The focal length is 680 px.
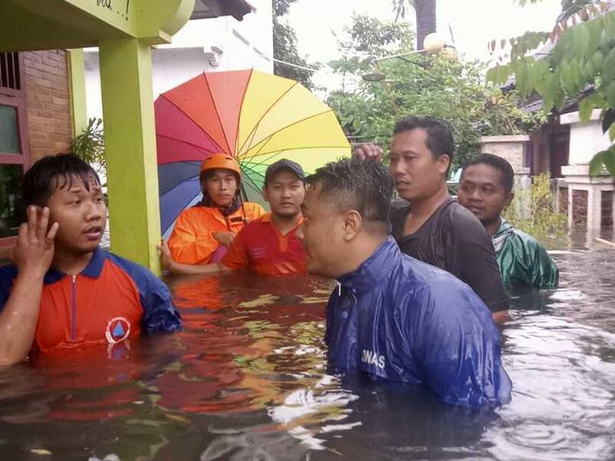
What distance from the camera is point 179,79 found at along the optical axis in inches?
625

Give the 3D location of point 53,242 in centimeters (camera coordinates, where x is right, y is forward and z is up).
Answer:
(-117, 311, -6)

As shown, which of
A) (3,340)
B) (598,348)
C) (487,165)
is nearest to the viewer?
(3,340)

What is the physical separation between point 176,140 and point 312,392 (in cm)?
462

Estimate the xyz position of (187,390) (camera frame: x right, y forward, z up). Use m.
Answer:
(-0.52, 2.91, -0.69)

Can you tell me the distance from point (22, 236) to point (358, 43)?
2507 cm

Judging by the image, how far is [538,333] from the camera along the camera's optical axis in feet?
13.3

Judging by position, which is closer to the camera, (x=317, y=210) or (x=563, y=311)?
(x=317, y=210)

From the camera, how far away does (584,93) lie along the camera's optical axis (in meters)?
3.56

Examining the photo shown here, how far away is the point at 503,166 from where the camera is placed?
15.0 feet

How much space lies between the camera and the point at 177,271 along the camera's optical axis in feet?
18.5

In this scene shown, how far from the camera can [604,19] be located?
266 cm

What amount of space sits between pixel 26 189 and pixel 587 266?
17.6ft

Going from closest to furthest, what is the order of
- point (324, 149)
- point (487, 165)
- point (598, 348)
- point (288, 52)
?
point (598, 348), point (487, 165), point (324, 149), point (288, 52)

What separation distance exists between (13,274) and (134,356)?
69 cm

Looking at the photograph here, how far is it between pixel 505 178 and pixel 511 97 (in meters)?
10.4

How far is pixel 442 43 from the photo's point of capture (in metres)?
16.7

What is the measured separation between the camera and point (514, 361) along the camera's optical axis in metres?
3.39

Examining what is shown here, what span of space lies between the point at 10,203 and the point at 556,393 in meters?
8.21

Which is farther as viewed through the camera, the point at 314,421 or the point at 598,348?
the point at 598,348

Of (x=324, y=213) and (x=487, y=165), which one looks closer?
(x=324, y=213)

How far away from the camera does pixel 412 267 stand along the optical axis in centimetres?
243

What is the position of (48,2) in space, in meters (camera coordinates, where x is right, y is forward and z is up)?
(-1.59, 4.13, 1.40)
